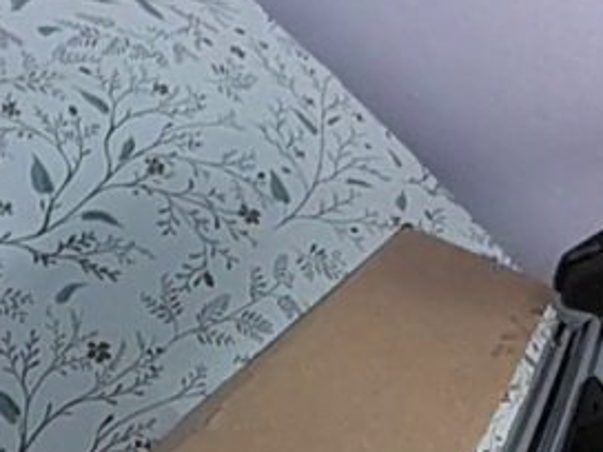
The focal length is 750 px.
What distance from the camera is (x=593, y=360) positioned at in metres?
0.718

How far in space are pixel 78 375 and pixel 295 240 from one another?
0.723 feet

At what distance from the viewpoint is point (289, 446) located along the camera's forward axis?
0.588 feet

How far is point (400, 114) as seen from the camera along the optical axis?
0.797 metres

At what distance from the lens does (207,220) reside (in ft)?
1.663

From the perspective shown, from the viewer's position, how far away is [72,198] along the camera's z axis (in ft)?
1.468

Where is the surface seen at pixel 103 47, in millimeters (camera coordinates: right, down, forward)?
(-151, -141, 565)

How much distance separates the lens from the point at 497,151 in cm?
75.7

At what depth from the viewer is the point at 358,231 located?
606mm

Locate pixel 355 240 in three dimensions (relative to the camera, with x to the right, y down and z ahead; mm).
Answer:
(43, 11, 595)

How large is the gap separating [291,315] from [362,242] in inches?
4.92

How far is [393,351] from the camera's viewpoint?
221mm

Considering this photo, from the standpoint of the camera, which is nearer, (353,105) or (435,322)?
(435,322)

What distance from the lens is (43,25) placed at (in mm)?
539

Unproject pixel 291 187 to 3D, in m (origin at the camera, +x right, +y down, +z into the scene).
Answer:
(-0.008, -0.030, 0.589)

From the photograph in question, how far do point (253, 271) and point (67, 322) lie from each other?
0.149m

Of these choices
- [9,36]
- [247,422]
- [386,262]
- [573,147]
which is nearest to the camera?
[247,422]

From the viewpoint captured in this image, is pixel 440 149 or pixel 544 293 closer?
pixel 544 293

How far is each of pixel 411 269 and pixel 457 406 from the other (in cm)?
6.3

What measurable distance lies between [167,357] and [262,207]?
16.9 centimetres

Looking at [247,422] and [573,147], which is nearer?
[247,422]

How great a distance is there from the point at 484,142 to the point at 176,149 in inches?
14.16

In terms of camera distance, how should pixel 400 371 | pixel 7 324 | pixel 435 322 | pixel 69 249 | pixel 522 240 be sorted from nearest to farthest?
1. pixel 400 371
2. pixel 435 322
3. pixel 7 324
4. pixel 69 249
5. pixel 522 240
